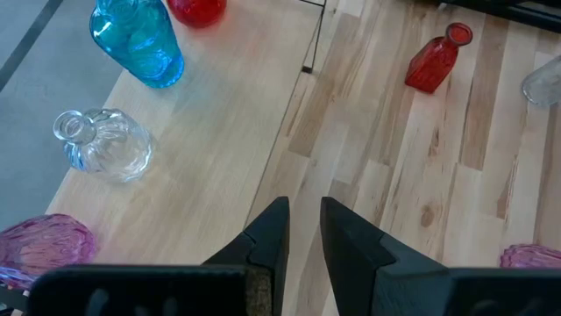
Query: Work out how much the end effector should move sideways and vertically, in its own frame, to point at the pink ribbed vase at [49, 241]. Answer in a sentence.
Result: To center the pink ribbed vase at [49, 241] on the tool axis, the gripper moves 200mm left and 85mm down.
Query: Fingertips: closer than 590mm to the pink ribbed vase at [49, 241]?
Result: Yes.
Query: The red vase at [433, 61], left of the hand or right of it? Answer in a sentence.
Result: With respect to the fingers, the red vase at [433, 61] is located on the right.
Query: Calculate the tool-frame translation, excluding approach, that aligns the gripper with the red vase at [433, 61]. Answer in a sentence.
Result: To center the red vase at [433, 61] on the tool axis, the gripper moves 220mm right and 50mm up.
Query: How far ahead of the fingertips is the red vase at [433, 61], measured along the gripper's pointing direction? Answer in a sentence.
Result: Moving straight along its axis, the tool tip reaches the level of the red vase at [433, 61] after 361mm.
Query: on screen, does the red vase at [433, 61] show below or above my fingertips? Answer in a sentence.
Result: In the shot, the red vase at [433, 61] is above the fingertips.
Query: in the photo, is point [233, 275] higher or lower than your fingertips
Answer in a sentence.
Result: Point [233, 275] is lower in the photo.
